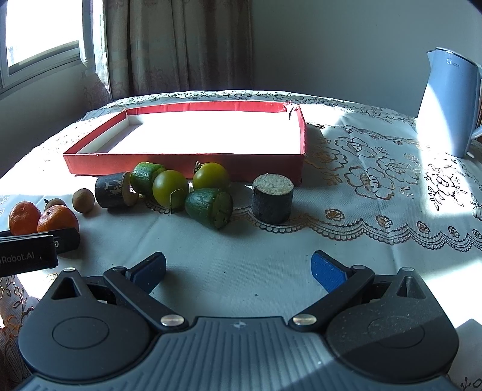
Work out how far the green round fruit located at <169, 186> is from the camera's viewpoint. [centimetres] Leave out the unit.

18.3

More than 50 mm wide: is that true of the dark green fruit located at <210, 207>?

Nope

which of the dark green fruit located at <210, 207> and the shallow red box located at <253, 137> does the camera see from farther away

shallow red box

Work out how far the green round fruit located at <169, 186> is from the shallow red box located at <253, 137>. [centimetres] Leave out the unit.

16.8

